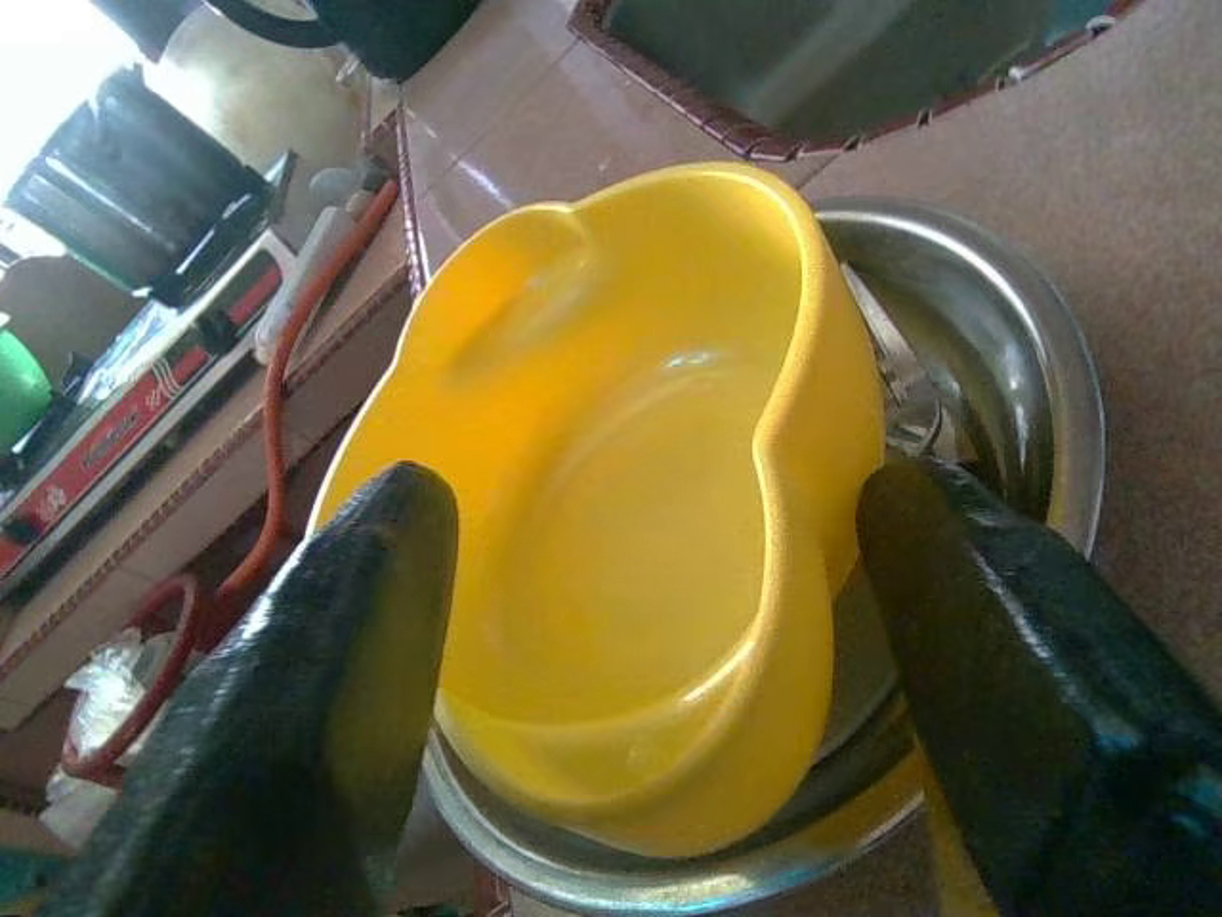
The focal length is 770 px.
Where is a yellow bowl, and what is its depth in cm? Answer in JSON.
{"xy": [632, 478], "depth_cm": 16.7}
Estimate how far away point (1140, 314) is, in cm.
13.1
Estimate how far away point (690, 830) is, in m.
0.092
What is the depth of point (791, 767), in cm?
9.1
